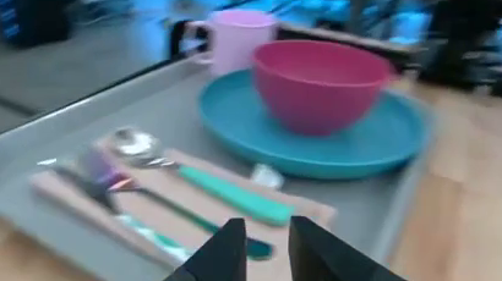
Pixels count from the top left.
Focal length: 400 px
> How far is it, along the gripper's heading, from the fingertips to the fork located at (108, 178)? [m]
0.238
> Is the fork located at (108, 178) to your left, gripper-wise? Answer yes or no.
Yes.
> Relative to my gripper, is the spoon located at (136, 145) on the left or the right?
left
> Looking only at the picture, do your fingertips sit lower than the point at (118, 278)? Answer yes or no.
No.
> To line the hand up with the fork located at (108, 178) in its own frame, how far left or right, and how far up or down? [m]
left: 0.127 / down: 0.078
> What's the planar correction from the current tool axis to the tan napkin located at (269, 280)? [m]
right: 0.013 / down: 0.110
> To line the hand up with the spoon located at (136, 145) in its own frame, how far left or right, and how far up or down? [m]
left: 0.111 / down: 0.061
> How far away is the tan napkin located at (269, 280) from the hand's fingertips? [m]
0.172
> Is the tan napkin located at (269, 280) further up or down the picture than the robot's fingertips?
Down.
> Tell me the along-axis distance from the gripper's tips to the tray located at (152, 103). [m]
0.407
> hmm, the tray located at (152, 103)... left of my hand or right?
left
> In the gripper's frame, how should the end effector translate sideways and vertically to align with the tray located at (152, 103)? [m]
left: 0.118 / down: 0.041
